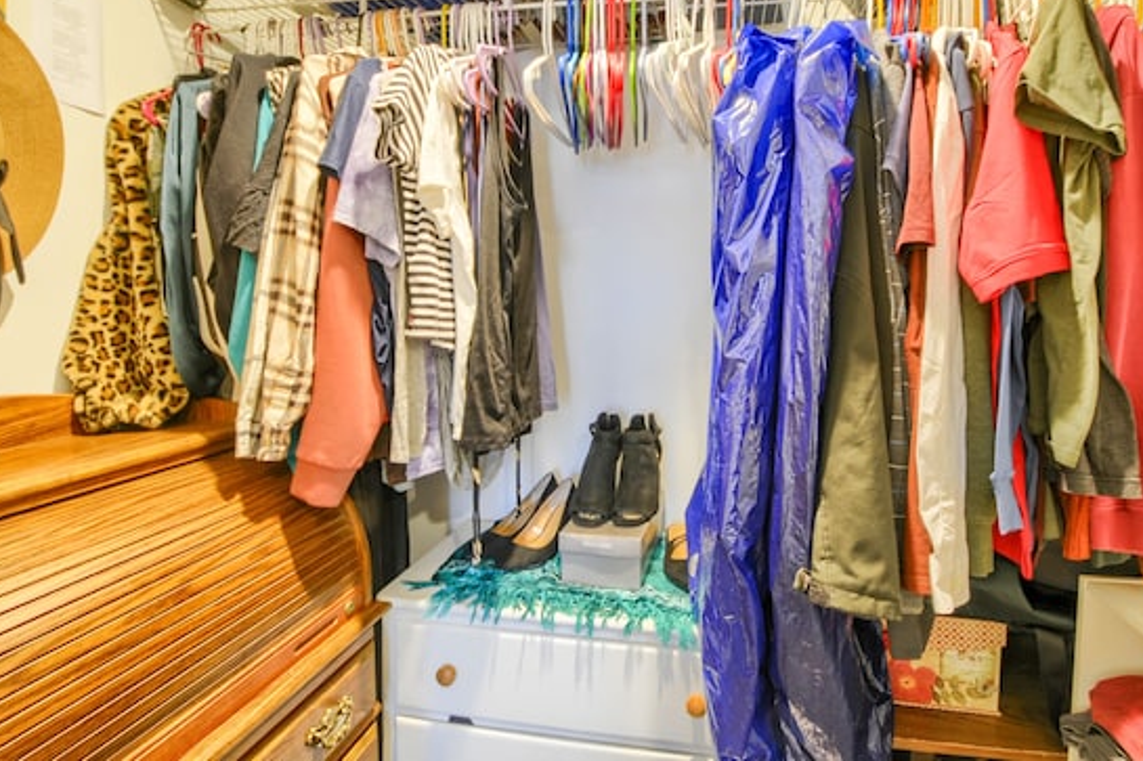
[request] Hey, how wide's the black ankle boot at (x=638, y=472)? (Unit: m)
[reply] Around 0.08 m across.
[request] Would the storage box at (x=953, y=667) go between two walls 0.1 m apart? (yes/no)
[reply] No.
